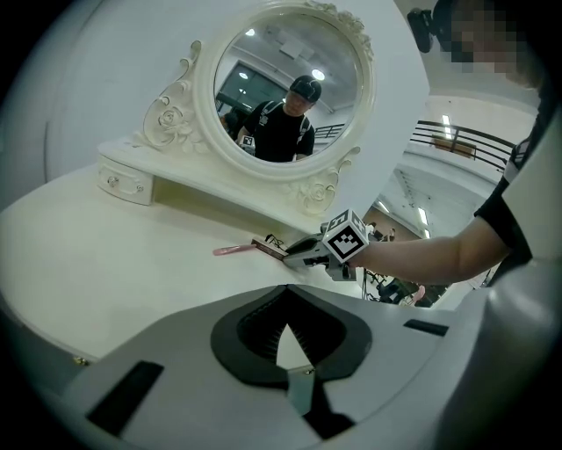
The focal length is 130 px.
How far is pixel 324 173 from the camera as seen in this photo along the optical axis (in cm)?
43.6

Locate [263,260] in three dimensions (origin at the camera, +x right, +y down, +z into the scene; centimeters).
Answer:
(-4.2, 9.0, 30.6)

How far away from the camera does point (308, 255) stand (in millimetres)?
292

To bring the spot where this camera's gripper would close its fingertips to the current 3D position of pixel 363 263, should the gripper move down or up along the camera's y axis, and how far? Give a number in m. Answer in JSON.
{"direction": "down", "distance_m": 0.035}

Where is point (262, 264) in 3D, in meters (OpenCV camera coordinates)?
(-0.042, 0.096, 0.292)

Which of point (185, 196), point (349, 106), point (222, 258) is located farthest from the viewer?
point (349, 106)

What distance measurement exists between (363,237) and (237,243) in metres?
0.276

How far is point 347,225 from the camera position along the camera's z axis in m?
0.228

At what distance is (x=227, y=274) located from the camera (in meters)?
0.220

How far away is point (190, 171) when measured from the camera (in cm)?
28.0

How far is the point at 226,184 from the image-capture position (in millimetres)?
348

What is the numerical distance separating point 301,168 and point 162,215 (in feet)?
1.321

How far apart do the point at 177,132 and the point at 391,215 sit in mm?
5355

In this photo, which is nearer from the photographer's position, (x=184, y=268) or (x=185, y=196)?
(x=184, y=268)

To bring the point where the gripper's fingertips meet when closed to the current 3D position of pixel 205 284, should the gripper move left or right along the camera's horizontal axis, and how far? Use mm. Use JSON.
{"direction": "left", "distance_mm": 127}

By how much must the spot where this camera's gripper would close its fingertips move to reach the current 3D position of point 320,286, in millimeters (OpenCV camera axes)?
(98, 118, 220)

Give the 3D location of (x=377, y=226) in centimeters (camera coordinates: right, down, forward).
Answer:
(329.2, 12.5, 400.6)

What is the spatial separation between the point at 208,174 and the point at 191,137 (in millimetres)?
114

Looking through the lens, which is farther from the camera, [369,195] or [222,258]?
[369,195]

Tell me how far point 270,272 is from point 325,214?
0.349m

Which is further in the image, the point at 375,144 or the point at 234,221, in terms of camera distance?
the point at 375,144

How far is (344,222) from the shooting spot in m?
0.231

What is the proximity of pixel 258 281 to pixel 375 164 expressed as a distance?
648mm

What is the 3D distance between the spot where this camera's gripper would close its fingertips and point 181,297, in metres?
0.154

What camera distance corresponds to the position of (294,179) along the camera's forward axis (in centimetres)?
41.9

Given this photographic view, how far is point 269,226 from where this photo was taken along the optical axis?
44.7cm

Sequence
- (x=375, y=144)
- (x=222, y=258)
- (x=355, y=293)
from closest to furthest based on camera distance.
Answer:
(x=222, y=258) → (x=355, y=293) → (x=375, y=144)
